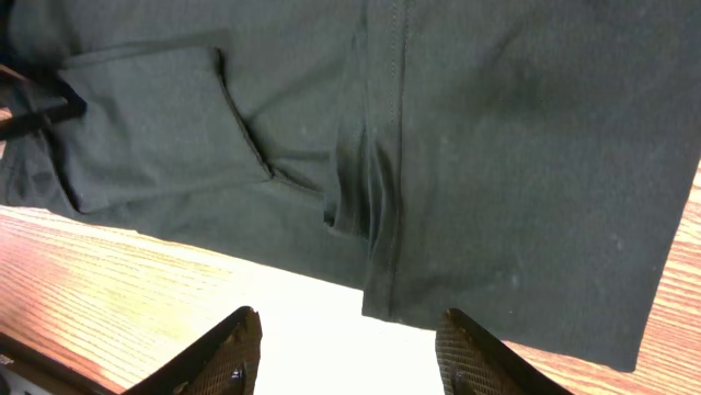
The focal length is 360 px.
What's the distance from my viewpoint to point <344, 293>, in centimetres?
24.8 centimetres
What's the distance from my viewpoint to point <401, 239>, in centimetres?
22.4 centimetres
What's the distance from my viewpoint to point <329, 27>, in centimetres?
21.6 centimetres
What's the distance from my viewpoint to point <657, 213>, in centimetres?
18.8 centimetres
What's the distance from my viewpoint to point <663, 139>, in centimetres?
18.2 centimetres
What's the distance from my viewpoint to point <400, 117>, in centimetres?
21.4 centimetres
